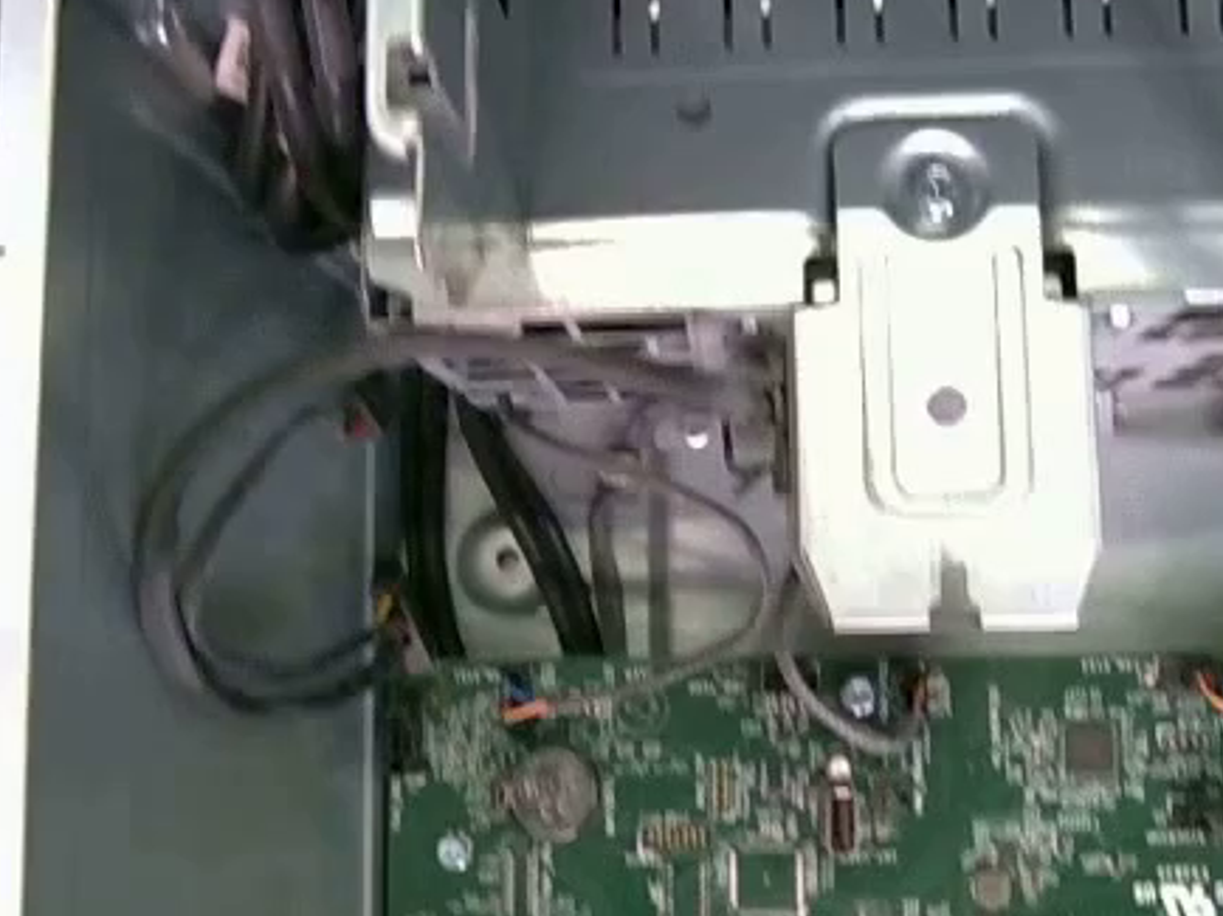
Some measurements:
Edge to edge, how wide is the metal bracket at <942, 387> in cm?
4.8
What length does the metal bracket at <942, 387> have in cm?
7.9
What's the z-distance of the green circuit board from the camera in cm?
25.3
